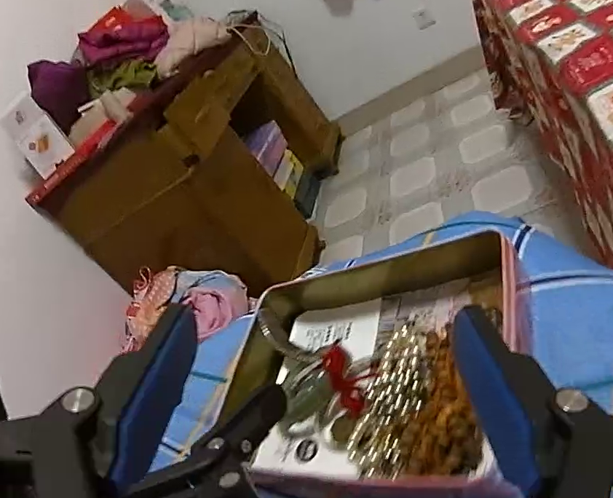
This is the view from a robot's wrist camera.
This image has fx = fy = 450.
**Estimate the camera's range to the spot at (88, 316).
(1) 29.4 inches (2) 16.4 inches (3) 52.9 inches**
3

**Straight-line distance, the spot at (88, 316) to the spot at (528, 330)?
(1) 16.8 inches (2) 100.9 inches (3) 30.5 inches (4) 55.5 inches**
4

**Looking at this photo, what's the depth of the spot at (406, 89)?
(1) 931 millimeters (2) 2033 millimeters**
2

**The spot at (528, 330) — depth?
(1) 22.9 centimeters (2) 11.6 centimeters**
1

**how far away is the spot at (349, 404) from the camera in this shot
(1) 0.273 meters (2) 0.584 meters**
1

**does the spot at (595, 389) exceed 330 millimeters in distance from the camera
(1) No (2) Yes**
1

